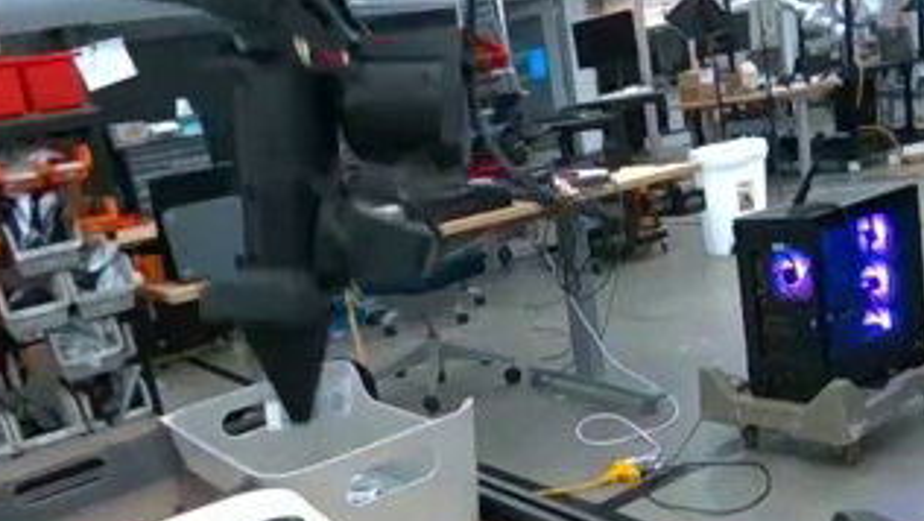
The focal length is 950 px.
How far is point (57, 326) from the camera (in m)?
2.151
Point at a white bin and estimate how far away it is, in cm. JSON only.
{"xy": [732, 162], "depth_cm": 396.0}
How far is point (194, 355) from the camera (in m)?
2.923
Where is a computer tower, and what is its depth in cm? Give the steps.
Position in the image: (834, 305)
Edges: (824, 203), (843, 378)
Size in pixels = √((843 - 824)² + (378 - 203)²) = 176 px
Real size ≈ 46.5 cm
Depth = focal length × real size / size in pixels = 950 × 46.5 / 176 = 251.0 cm
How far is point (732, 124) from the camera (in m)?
4.704
